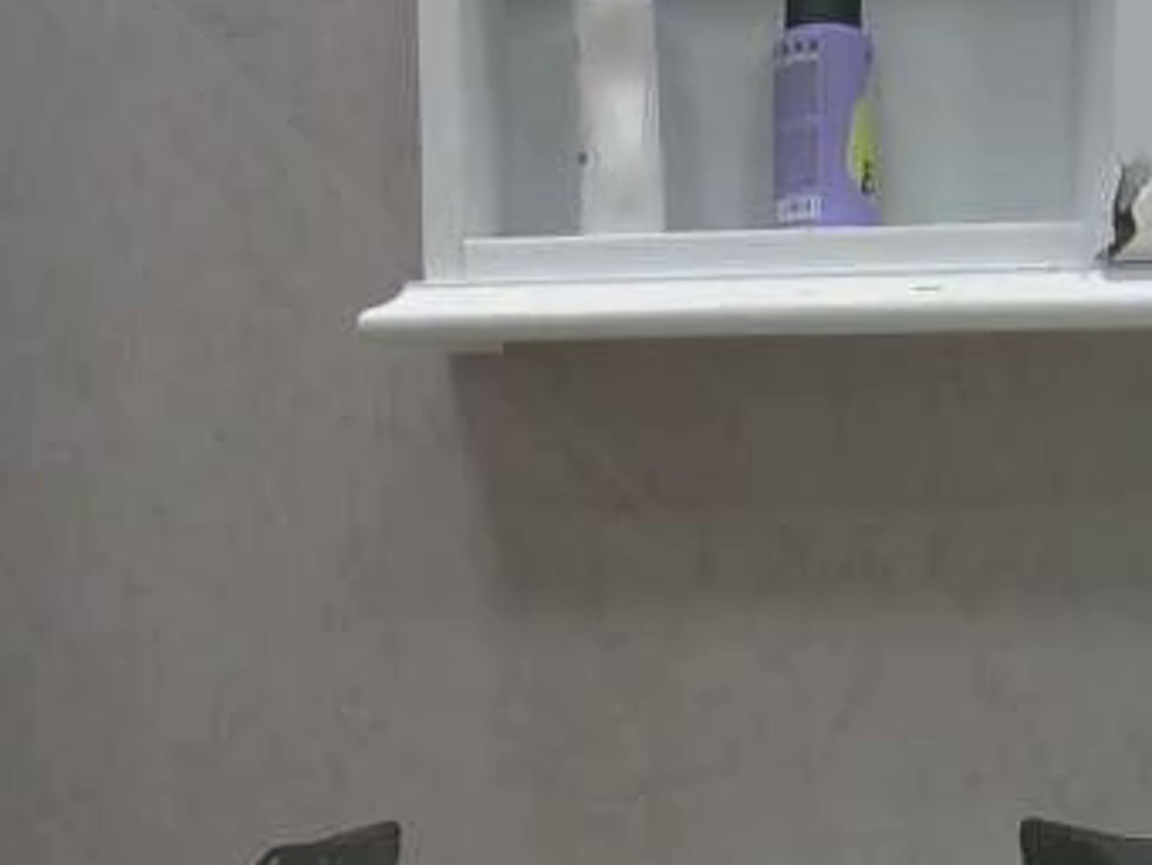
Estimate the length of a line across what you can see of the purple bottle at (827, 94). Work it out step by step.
Actual size: about 4.1 cm
Opposite edges: (775, 94), (869, 94)
Size in pixels = 869 - 775 = 94 px
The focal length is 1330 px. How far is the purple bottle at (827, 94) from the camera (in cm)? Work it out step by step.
Depth = focal length * actual size / size in pixels = 1330 * 4.1 / 94 = 58.0 cm
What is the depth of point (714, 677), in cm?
66.1
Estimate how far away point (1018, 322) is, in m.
0.514
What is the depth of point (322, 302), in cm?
67.3
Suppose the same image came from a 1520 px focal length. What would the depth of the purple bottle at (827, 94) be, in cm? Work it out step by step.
Depth = focal length * actual size / size in pixels = 1520 * 4.1 / 94 = 66.3 cm
